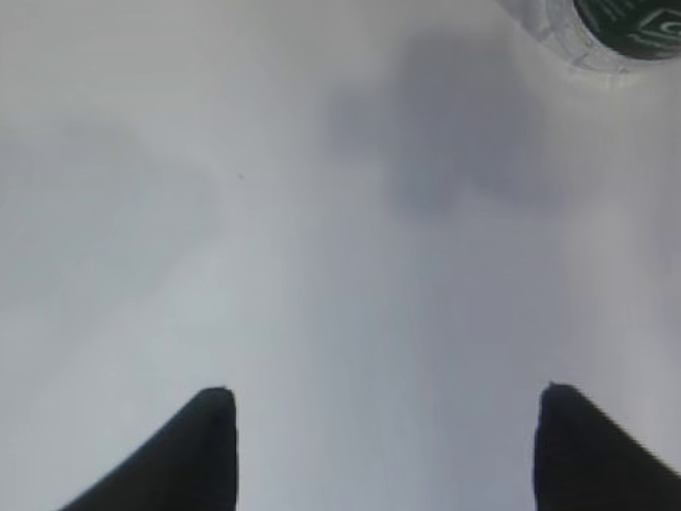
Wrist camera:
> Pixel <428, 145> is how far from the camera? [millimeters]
251
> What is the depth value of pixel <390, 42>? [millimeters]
250
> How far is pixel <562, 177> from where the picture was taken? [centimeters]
25.3
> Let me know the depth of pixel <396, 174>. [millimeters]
250
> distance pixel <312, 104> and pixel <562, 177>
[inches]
3.7
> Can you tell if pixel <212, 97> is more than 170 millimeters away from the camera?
yes
